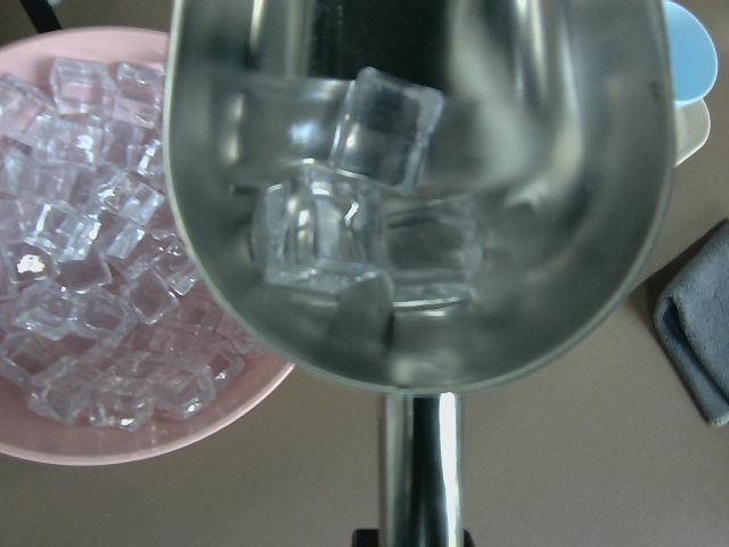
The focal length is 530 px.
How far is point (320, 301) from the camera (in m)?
0.125
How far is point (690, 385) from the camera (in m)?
0.378
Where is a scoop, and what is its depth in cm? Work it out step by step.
Location: (555, 130)
Opposite edges: (204, 273), (639, 273)
Apparent size = 639 - 204 = 435 px
Actual size: about 10.0 cm
Distance from the camera = focal length * actual size / apparent size = 530 * 10.0 / 435 = 12.2 cm
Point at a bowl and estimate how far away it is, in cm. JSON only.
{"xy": [31, 438], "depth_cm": 21.7}
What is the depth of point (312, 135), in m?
0.134
